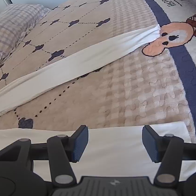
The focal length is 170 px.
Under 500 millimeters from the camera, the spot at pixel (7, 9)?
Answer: No
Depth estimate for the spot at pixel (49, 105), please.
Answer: Approx. 386 millimeters
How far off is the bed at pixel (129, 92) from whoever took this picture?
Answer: Approx. 303 millimeters
